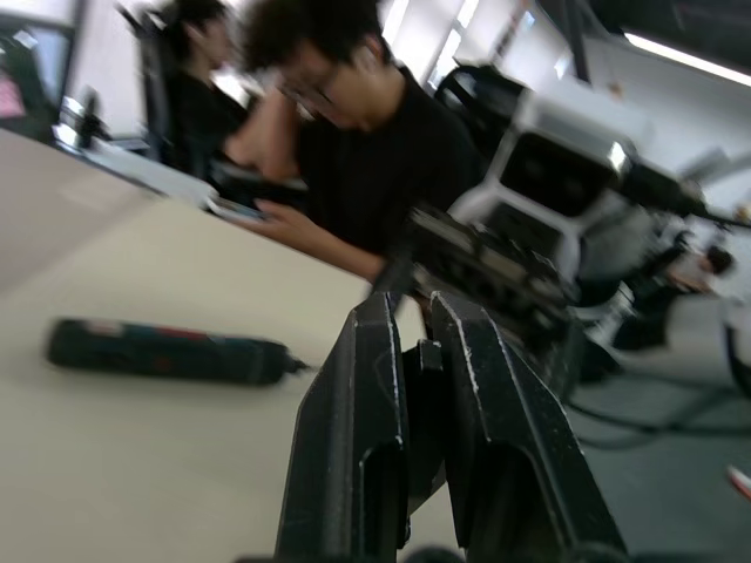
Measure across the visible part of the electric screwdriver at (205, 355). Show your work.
Actual size ≈ 19.0 cm
Edge pixels: (48, 340), (306, 366)
Size in pixels = √((306 - 48)² + (366 - 340)²) = 259 px
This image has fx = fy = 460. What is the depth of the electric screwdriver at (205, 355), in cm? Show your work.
Distance from the camera = focal length × actual size / size in pixels = 460 × 19.0 / 259 = 33.7 cm
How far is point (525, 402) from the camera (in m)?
0.063
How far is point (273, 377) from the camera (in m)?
0.365
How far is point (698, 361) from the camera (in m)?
0.319
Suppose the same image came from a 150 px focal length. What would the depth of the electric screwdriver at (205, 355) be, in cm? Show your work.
Distance from the camera = focal length × actual size / size in pixels = 150 × 19.0 / 259 = 11.0 cm
